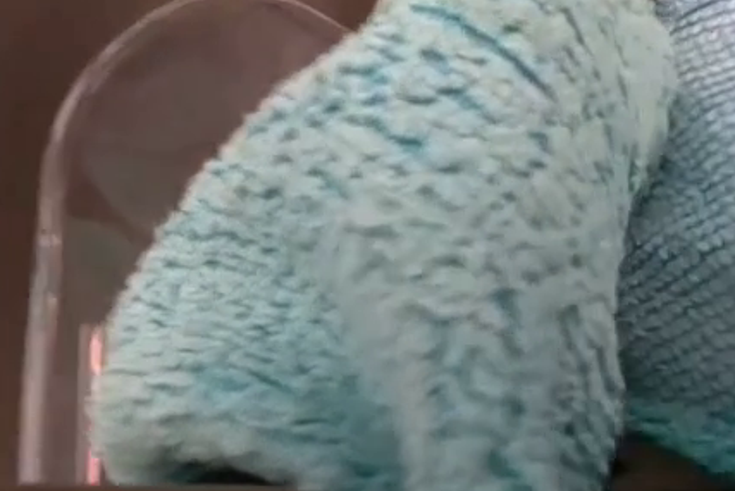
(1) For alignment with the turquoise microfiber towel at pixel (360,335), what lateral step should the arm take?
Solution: I'd say 0.4in to the left.
